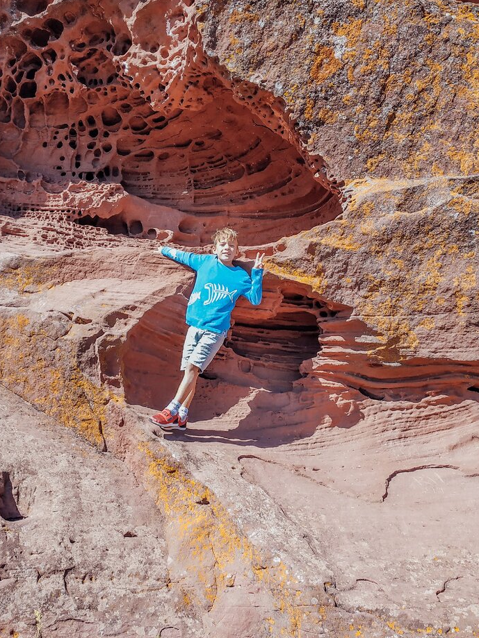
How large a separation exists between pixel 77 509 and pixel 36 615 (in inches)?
31.1

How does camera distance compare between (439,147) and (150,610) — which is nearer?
(150,610)

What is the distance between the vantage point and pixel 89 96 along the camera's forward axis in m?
5.68

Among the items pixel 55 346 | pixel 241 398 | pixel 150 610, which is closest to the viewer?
pixel 150 610

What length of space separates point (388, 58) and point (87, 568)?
13.7 feet

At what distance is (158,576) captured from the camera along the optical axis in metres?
3.18

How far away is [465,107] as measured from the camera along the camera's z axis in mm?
4556

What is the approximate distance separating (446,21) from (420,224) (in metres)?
1.65

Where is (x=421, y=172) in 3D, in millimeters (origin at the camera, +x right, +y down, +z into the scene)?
(1386, -1117, 4548)

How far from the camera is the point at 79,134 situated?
5.84 m

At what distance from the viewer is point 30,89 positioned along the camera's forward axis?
5.74 metres

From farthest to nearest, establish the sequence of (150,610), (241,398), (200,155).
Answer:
(200,155)
(241,398)
(150,610)

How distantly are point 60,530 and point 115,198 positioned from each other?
3344mm

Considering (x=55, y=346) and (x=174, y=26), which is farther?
(x=174, y=26)

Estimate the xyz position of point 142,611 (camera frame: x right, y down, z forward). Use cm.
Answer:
(-50, 152, 299)

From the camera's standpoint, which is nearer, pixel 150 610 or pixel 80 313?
pixel 150 610

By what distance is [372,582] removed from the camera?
3.16 meters

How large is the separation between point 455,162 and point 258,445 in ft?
8.59

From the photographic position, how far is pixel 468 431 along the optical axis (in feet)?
14.1

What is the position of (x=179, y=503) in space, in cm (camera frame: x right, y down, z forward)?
(-37, 113, 353)

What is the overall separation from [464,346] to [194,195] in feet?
9.92

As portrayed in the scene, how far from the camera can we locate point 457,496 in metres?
3.94

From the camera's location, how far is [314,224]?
547cm
